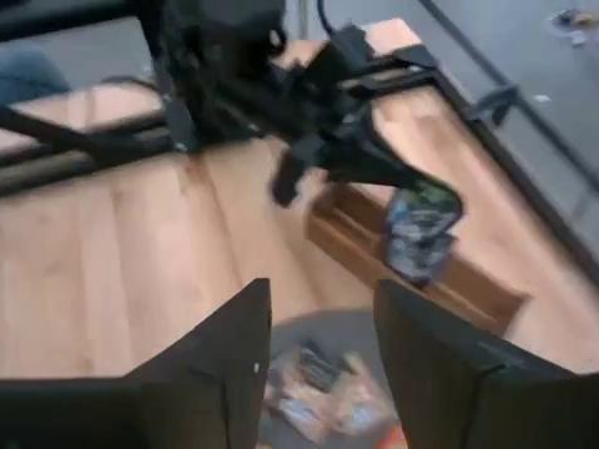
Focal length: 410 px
the spot at <271, 48> distance from viewpoint (cm):
33
the dark tea sachet at pixel <419, 231> depth (cm):
40
farther from lens, the spot at <94, 299> or the spot at <584, 221>:
spot at <584, 221>
the spot at <366, 293> compared to the spot at <1, 132>, nearer:
spot at <366, 293>
the dark tea sachet at pixel <419, 231> to the spot at <271, 48> straight line (cm):
22
measured depth of the spot at <34, 299> (cm):
47
Distance (the spot at <366, 293>, the spot at <402, 258>) (cm):
7
